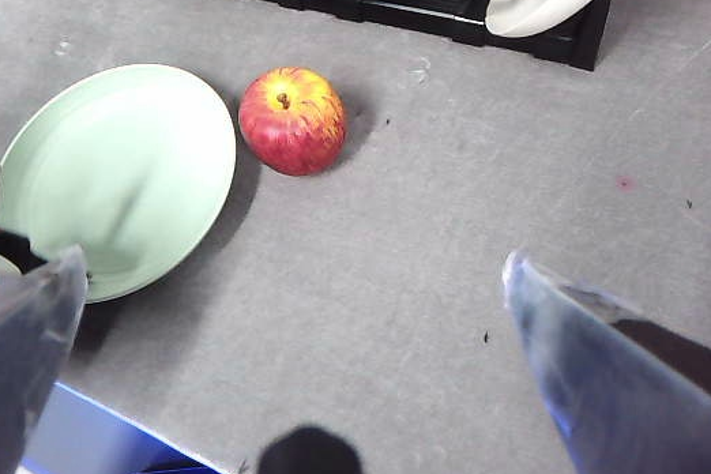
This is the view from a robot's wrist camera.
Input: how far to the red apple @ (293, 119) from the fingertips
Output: Looks like 27.1 centimeters.
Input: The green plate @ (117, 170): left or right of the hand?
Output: The green plate @ (117, 170)? left.
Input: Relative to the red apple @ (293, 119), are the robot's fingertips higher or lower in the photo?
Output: In the photo, the robot's fingertips appear lower than the red apple @ (293, 119).
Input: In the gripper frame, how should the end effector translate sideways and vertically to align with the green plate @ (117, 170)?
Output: Move the gripper 14.4 centimeters to the left and 11.9 centimeters down.
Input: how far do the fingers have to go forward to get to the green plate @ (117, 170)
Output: 33.7 centimeters more.
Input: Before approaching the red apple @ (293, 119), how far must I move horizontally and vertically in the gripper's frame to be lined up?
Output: To center the red apple @ (293, 119) on the tool axis, the gripper moves 0.3 centimeters to the left and 5.3 centimeters down.
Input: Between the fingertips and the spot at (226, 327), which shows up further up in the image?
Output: In the image, the fingertips appear further up.
